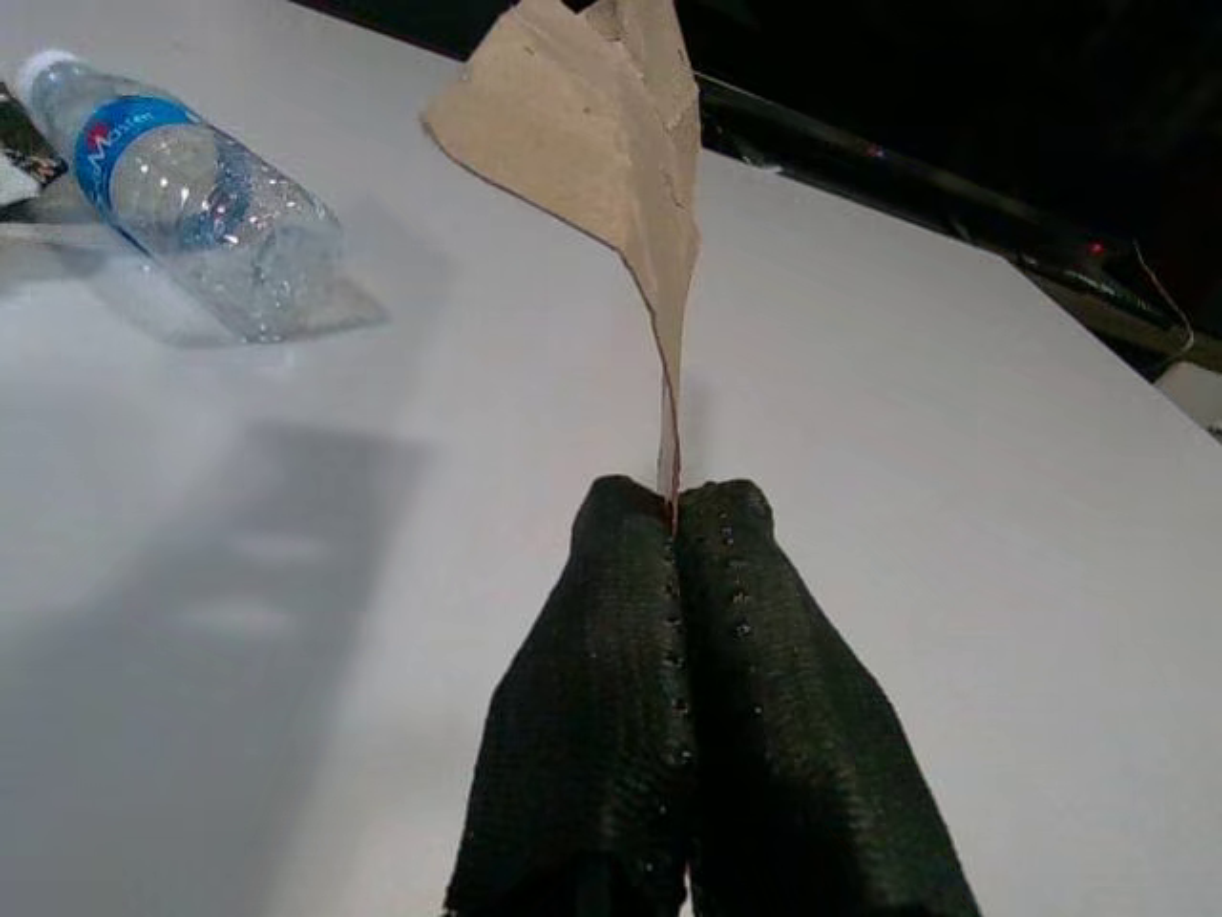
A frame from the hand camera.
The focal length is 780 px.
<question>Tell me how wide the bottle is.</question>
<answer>about 1.9 inches</answer>
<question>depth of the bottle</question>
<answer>about 10.3 inches</answer>
